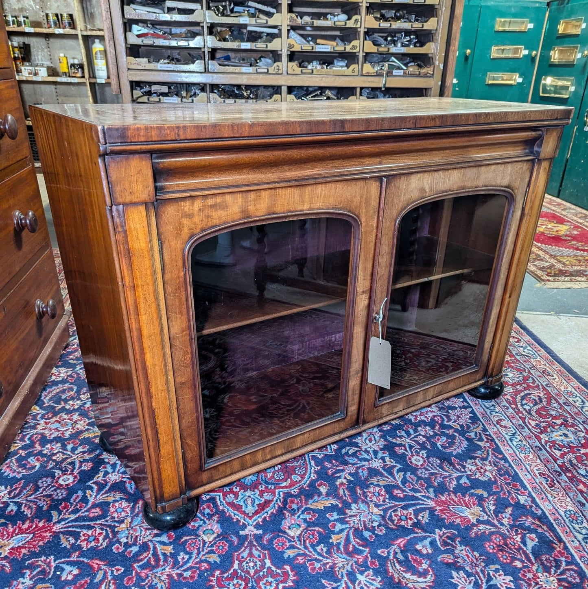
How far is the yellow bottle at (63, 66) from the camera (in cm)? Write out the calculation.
Endpoints: (62, 53), (65, 76)
True span ≈ 18.8 cm
Apparent span = √((65 − 62)² + (76 − 53)²) = 23 px
Focal length ≈ 460 px
Depth = focal length × true span / apparent span = 460 × 18.8 / 23 = 376.0 cm
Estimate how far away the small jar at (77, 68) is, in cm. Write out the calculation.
Endpoints: (77, 58), (77, 77)
True span ≈ 15.0 cm
Apparent span = 77 − 58 = 19 px
Depth = focal length × true span / apparent span = 460 × 15.0 / 19 = 363.2 cm
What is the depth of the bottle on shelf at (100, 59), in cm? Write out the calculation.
Endpoints: (96, 38), (101, 78)
True span ≈ 31.6 cm
Apparent span = √((101 − 96)² + (78 − 38)²) = 40 px
Depth = focal length × true span / apparent span = 460 × 31.6 / 40 = 363.4 cm
